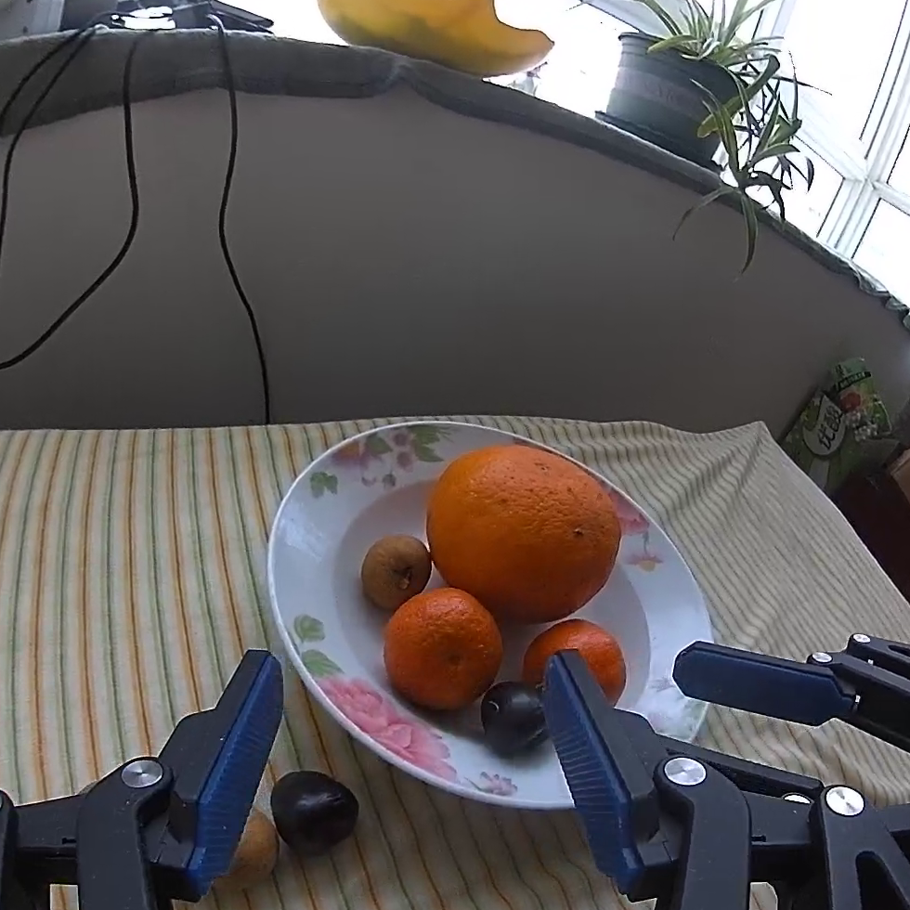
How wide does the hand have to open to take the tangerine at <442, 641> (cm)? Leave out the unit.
3.9
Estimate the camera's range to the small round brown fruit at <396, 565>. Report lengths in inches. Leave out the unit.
8.0
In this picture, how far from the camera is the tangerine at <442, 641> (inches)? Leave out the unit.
6.9
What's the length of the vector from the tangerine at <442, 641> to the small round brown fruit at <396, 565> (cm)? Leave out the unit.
3.8
